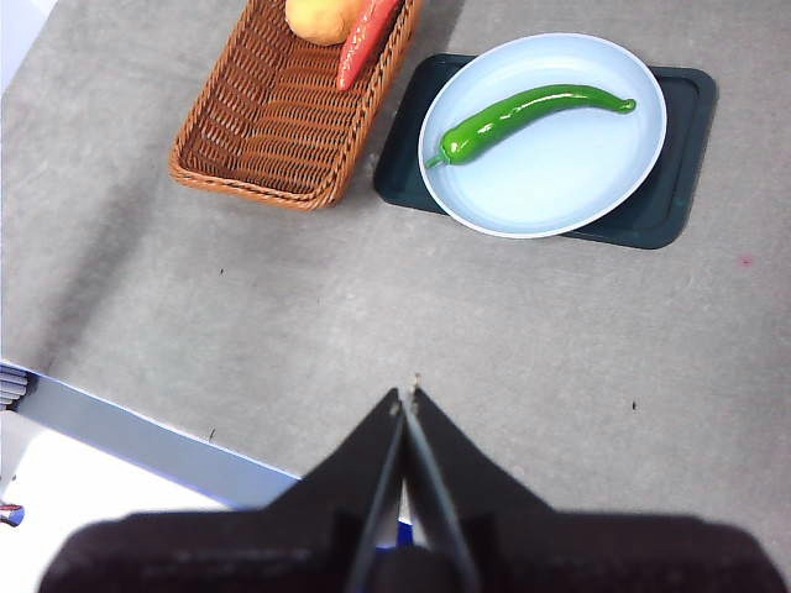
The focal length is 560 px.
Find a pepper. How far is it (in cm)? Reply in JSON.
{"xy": [525, 117], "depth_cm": 47.2}
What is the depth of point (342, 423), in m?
0.46
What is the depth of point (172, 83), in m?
0.67
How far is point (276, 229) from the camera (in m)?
0.54
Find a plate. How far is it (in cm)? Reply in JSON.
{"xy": [581, 185], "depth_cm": 45.2}
